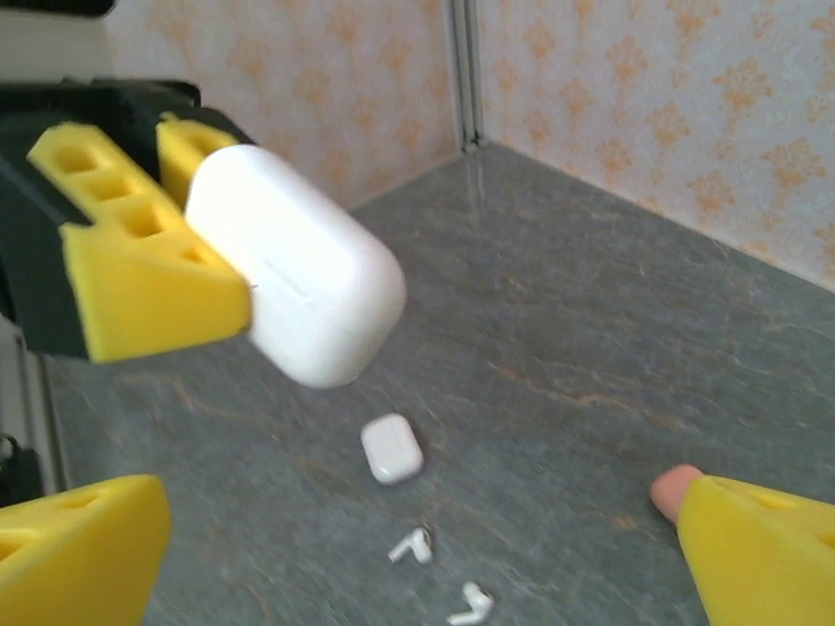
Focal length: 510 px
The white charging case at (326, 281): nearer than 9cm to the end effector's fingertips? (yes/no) yes
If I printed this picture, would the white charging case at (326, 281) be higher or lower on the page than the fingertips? higher
